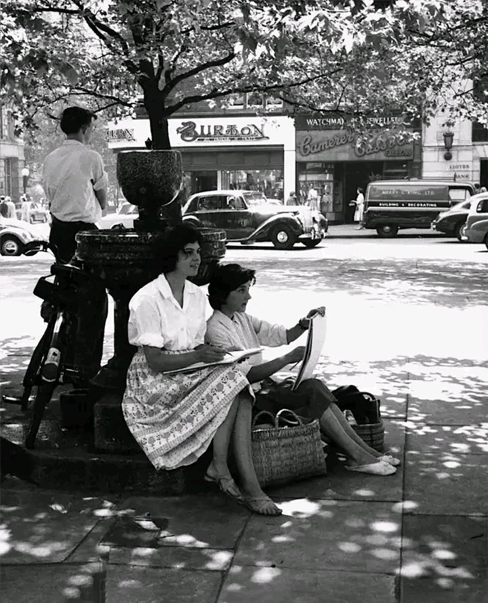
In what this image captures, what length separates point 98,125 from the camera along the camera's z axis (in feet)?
192

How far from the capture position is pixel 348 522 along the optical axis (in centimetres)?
454

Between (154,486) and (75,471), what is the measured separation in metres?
0.46

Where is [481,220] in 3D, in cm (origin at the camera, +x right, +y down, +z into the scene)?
(677, -231, 2677)

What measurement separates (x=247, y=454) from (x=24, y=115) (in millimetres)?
14888

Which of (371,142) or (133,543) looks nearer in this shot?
(133,543)

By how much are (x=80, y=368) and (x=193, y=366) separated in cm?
113

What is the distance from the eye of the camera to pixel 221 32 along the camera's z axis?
54.0 feet

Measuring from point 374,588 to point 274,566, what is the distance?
18.0 inches

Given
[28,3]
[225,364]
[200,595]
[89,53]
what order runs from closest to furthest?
[200,595], [225,364], [28,3], [89,53]

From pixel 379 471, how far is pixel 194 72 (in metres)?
13.0

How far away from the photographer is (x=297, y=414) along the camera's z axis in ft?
17.3

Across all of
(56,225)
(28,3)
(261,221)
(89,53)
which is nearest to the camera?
(56,225)

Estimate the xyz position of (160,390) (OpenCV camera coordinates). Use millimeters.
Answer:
(-442, 471, 4965)

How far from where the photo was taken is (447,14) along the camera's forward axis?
17.2m

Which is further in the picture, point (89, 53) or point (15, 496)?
point (89, 53)

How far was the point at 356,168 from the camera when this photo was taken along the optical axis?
1636 inches

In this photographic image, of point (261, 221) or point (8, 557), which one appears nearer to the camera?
point (8, 557)

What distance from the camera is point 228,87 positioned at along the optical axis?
19.0 meters

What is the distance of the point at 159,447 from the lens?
4.92 metres

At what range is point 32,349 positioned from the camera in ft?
31.0

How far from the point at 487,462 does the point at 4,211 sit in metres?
25.5

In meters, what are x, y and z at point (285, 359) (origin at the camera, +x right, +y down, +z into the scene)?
(0.23, 0.32, 5.22)
